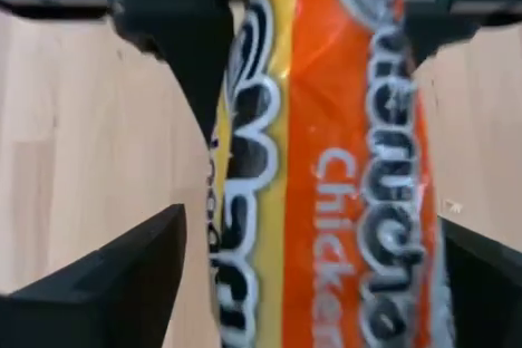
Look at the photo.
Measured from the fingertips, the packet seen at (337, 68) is 0.061 metres away.
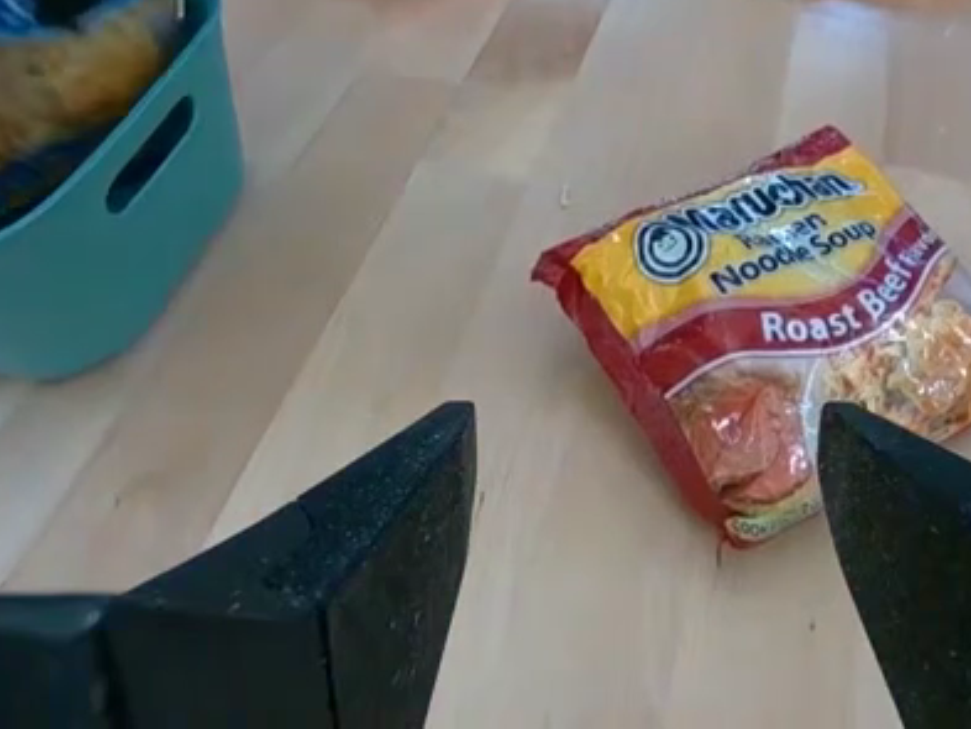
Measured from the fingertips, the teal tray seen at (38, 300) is 0.207 metres away.
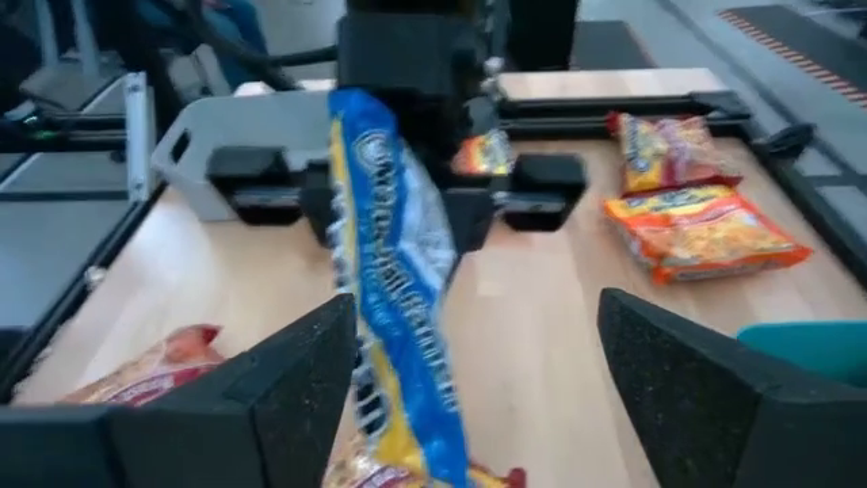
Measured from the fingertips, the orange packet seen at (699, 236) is 0.353 metres away.
